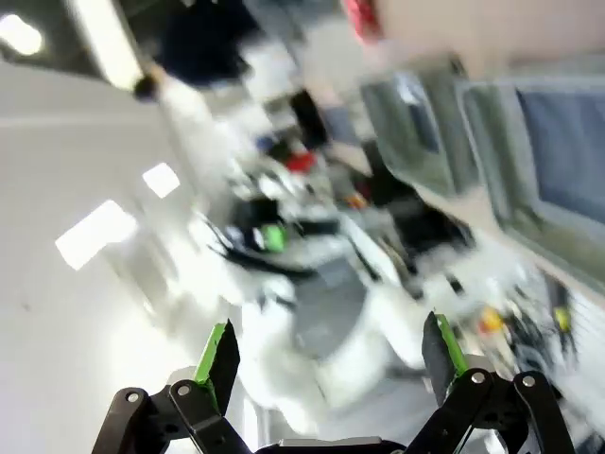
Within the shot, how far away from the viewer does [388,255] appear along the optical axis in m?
2.09

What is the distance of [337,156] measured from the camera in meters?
2.34

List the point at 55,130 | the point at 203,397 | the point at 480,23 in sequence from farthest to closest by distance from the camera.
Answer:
the point at 55,130 > the point at 480,23 > the point at 203,397

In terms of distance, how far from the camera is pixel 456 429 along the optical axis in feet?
0.24

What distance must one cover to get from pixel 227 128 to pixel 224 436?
5.91 meters

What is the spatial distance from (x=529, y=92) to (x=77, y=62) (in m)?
6.25

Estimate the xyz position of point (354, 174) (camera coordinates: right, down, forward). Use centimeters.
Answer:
(33.6, -36.6, 208.3)

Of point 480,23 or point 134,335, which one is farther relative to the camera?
point 134,335

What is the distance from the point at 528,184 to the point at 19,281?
2.03 meters

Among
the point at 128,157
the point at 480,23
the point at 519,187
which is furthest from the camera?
the point at 128,157

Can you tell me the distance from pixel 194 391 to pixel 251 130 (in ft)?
19.27

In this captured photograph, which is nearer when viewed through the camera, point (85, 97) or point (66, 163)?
point (66, 163)

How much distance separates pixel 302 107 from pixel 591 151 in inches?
84.67

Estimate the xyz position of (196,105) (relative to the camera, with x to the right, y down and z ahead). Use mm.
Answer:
(-1725, -2154, 5378)

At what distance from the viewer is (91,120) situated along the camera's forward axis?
275.4cm

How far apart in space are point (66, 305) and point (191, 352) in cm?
142.6

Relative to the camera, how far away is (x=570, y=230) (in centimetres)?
36.5

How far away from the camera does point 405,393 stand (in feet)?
10.21

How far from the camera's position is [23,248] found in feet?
4.85

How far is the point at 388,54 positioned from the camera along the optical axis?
668 millimetres

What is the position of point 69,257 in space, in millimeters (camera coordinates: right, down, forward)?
(-1457, 146, 1872)

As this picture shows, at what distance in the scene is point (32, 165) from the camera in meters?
1.75

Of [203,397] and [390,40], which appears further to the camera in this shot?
[390,40]
